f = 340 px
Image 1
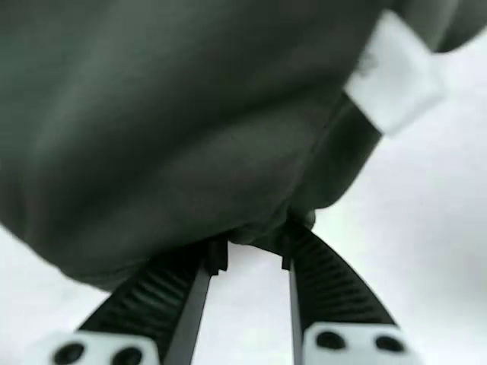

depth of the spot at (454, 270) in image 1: 14.0cm
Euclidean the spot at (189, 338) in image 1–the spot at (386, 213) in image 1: 8.2cm
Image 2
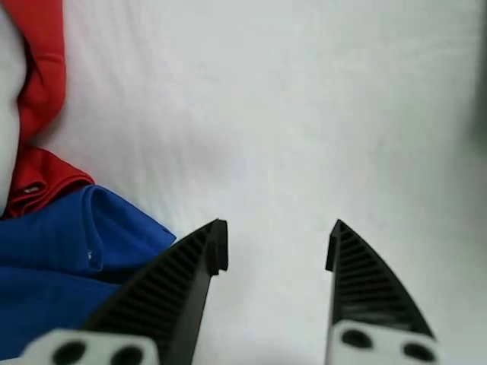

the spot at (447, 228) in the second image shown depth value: 18.4cm
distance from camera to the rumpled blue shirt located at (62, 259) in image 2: 16.0cm
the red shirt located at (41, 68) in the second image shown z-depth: 15.2cm
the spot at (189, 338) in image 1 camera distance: 9.4cm
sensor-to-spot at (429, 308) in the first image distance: 14.9cm
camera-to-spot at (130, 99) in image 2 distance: 17.9cm
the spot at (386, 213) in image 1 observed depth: 12.8cm
